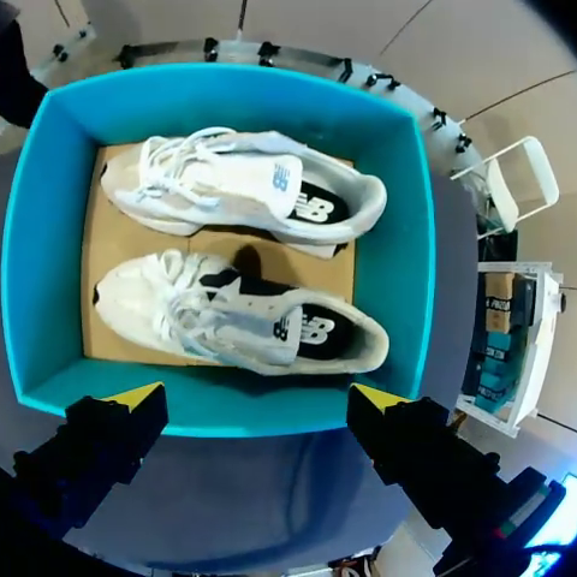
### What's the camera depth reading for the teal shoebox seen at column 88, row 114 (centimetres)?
17.4

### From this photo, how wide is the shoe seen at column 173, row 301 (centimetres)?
7.6

